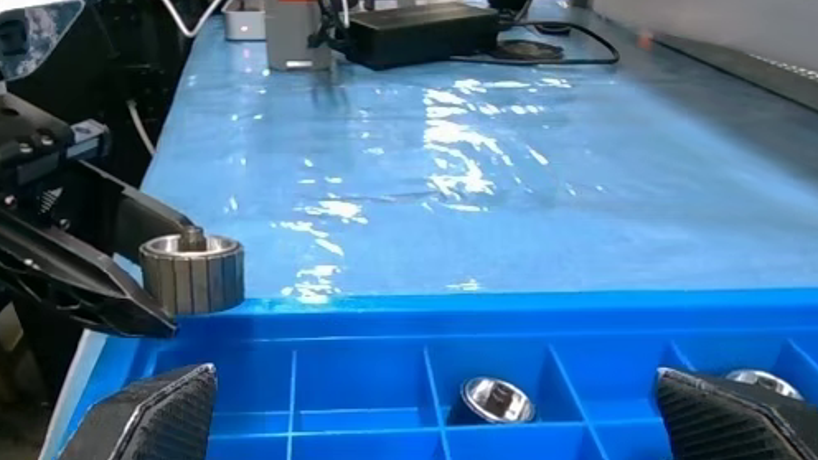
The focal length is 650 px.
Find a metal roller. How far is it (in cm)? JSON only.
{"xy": [193, 271], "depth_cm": 20.5}
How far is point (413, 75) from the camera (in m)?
0.804
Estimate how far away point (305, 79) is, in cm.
77.6
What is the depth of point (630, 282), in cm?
38.7
